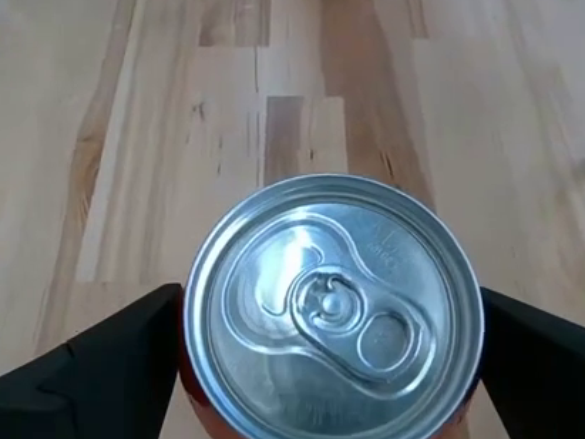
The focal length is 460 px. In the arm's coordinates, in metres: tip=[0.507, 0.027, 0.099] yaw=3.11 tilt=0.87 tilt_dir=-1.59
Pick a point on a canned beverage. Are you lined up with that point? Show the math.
Canned beverage: at (332, 318)
Where the gripper would land if lowered straight down: (335, 302)
Error right in the picture: about -0.004 m
Error up in the picture: about -0.012 m
Picture right, in the arm's axes = (cos(yaw), sin(yaw)) = (cos(3.11), sin(3.11)) = (-1.000, 0.032)
Picture up, in the arm's axes = (-sin(yaw), cos(yaw)) = (-0.032, -1.000)
Move = error right * picture right + error up * picture up = -0.004 * (-1.000, 0.032) + (-0.012) * (-0.032, -1.000) = (0.004, 0.012) m
Target = tip + move = (0.507, 0.027) + (0.004, 0.012) = (0.511, 0.039) m
Length of the move = sqrt(0.004^2 + 0.012^2) = 0.013 m
Lined up (within 0.02 m)? 0.013 < 0.02, so yes
